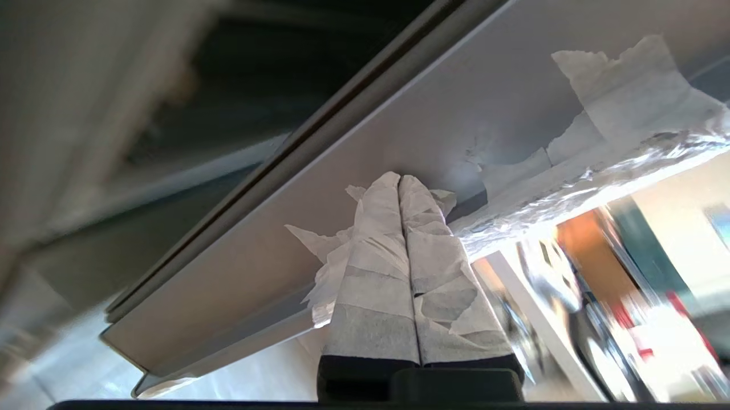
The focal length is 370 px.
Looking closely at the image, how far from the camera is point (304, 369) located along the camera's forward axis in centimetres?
128.0

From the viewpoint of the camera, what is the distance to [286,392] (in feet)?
3.912
